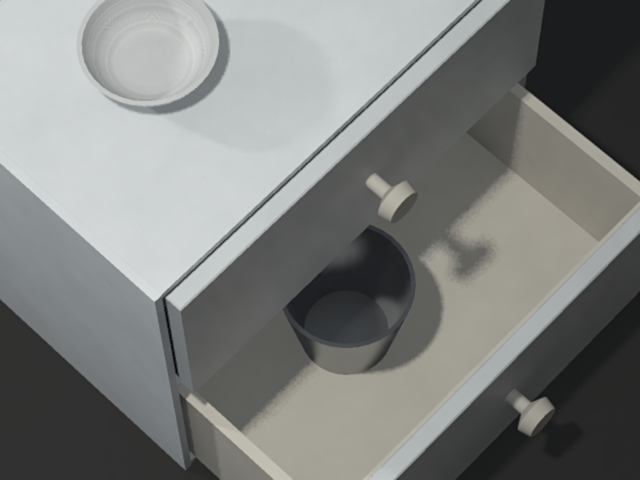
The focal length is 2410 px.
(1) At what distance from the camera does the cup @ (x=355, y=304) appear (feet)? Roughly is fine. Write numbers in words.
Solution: Five feet.
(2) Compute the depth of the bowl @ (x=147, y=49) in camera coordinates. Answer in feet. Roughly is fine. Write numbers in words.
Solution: Five feet.
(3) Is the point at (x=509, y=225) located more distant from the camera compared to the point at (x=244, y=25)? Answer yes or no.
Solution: Yes.
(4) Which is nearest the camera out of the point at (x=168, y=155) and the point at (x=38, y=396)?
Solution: The point at (x=168, y=155).
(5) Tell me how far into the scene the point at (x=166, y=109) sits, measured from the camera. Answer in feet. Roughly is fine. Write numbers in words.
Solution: Five feet.
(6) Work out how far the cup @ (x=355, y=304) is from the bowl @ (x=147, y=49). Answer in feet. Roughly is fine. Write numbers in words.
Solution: One foot.
